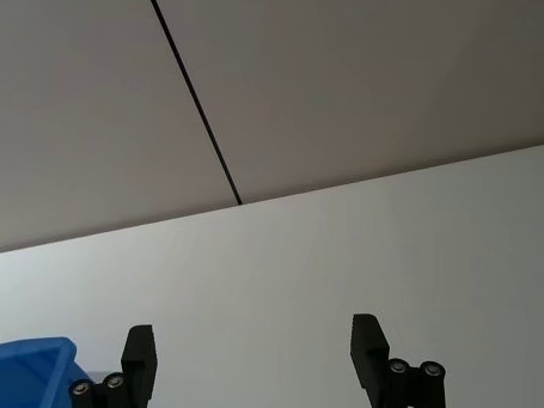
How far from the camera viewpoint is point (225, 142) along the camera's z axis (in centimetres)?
47.6

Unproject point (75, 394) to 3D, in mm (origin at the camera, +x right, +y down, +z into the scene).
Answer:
(-58, 57, 135)

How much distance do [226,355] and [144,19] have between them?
292 millimetres

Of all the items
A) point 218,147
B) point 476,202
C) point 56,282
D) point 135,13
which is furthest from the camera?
point 56,282

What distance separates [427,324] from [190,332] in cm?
19.9

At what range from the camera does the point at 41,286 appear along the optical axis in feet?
1.700

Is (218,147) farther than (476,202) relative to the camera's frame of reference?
Yes

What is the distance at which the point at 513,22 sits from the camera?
15.28 inches

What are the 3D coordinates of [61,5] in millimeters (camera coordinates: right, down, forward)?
(-179, -169, 389)

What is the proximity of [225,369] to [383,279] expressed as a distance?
151 mm

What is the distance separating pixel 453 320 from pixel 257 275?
0.173m

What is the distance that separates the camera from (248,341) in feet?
1.286

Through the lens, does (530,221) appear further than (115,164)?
No

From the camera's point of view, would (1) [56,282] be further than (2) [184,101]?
Yes

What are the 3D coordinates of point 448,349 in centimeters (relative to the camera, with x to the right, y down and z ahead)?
(12.5, 10.4, 34.1)

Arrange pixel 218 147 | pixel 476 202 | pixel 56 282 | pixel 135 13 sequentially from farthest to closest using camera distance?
pixel 56 282, pixel 218 147, pixel 476 202, pixel 135 13

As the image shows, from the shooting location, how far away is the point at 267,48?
410mm

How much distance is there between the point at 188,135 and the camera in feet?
1.546

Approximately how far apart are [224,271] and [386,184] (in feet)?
0.604

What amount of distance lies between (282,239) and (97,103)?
0.226 meters

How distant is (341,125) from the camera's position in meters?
0.458

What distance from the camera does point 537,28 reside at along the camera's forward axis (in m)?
0.390

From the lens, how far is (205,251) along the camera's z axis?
48.5 centimetres
